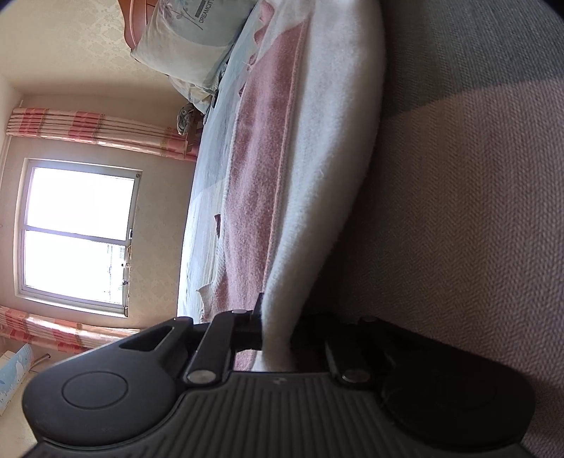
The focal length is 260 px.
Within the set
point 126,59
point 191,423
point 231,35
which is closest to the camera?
point 191,423

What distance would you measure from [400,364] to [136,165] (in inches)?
106.30

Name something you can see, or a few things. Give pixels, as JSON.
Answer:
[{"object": "pale blue bed sheet", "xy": [208, 183]}]

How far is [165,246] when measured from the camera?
232.8 cm

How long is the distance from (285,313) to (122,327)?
2781mm

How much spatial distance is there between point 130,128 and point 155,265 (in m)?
1.322

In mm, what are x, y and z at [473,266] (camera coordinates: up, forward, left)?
(-8, 65, -59)

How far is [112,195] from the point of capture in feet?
7.365

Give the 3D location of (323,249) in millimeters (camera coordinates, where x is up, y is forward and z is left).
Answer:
(-4, 101, -17)

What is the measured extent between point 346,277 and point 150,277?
2546 mm

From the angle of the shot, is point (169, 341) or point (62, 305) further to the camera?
point (62, 305)

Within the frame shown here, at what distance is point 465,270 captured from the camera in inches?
2.66

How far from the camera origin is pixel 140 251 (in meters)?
2.272

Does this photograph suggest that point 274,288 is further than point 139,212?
No

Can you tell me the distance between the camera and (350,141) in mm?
96

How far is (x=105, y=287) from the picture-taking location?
2270 millimetres

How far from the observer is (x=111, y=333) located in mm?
2097

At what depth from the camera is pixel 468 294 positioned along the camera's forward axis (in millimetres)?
66
